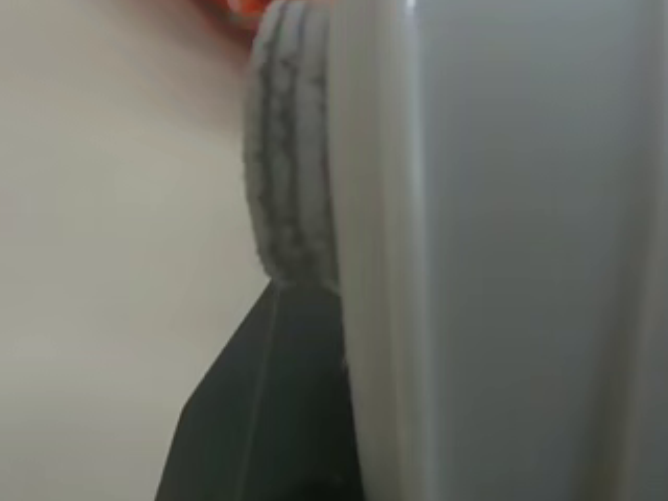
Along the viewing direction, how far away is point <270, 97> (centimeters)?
Looks like 6.4 cm.
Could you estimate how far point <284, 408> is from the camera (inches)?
It's roughly 2.6 in from the lens.
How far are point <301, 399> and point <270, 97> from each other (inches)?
About 1.0 in apart.
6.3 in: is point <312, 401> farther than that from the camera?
No
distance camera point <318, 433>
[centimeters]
Approximately 6.6 cm.
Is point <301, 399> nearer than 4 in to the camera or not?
Yes
